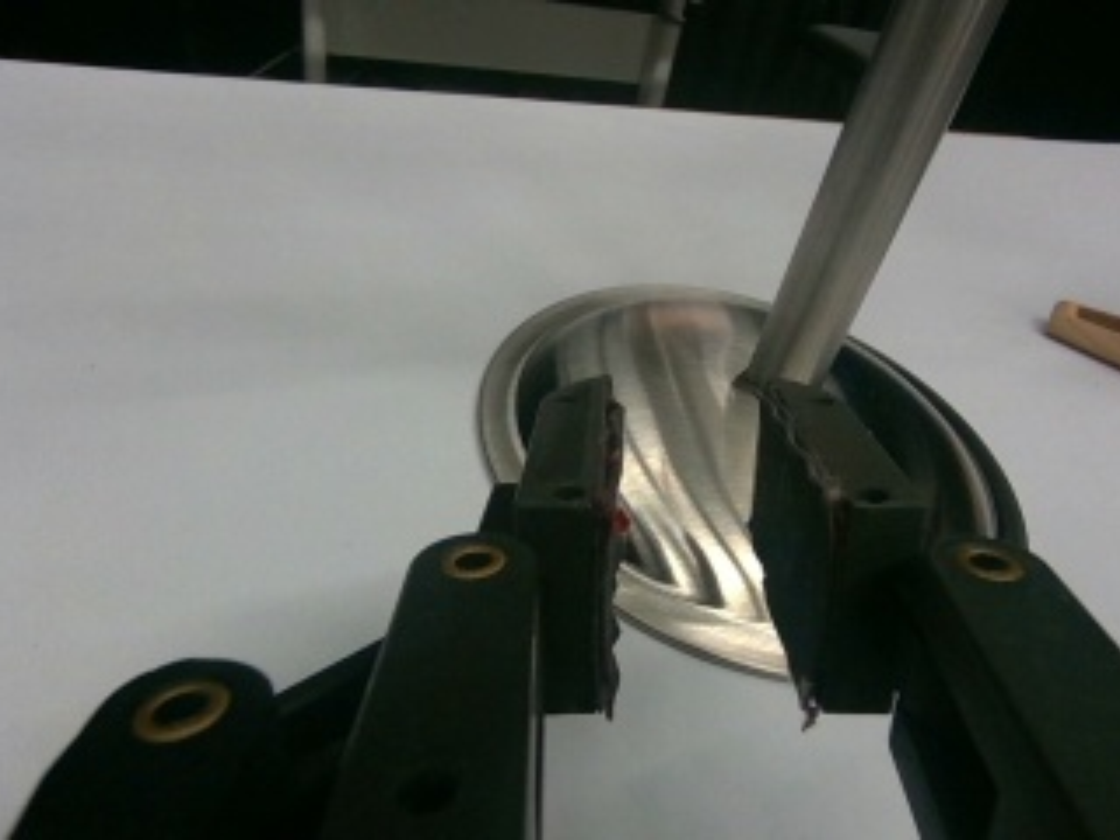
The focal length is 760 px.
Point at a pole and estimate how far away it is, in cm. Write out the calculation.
Pixel: (852, 194)
Opposite edges: (830, 163), (906, 198)
Span in the image = sqrt((906 - 830)^2 + (198 - 163)^2) = 84 px
True span: about 1.7 cm
Distance from the camera = focal length * true span / span in the image = 760 * 1.7 / 84 = 15.4 cm
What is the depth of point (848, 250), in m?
0.16
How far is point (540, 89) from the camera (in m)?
1.67
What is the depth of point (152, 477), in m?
0.15
